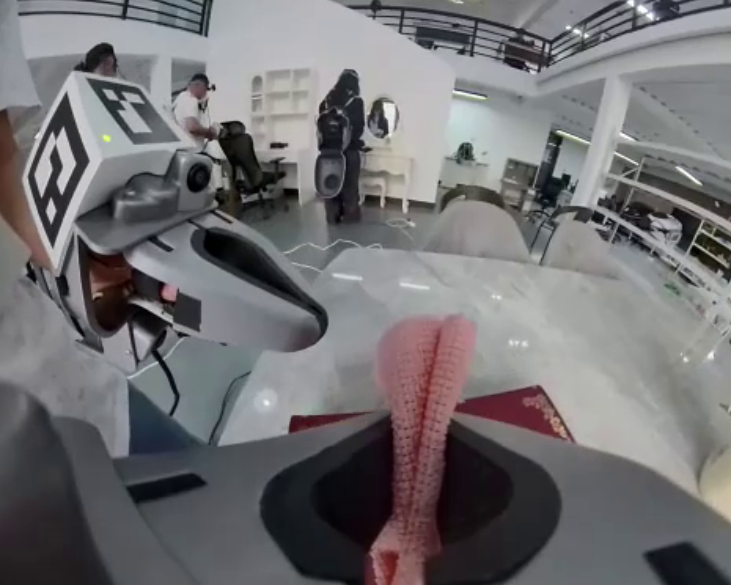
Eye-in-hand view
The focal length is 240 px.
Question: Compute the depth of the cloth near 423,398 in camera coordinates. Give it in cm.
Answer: 8.3 centimetres.

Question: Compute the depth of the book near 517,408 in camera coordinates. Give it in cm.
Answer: 16.2 centimetres.

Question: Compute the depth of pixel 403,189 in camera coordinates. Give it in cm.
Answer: 323.3 centimetres.

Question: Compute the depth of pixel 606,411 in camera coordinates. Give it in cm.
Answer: 17.5 centimetres.

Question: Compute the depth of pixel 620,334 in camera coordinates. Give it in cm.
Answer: 27.5 centimetres.

